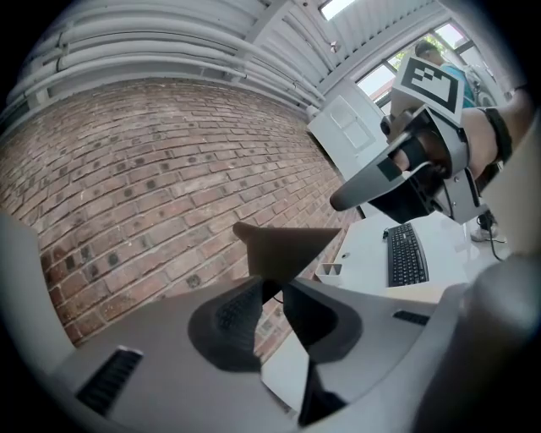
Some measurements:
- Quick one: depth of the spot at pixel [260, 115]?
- around 926 mm
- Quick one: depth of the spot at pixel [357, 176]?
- around 104 mm
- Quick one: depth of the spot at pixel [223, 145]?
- around 574 mm
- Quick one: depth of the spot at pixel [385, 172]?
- around 82 mm
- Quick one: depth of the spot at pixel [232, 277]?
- around 394 mm
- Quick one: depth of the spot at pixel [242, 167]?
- around 595 mm
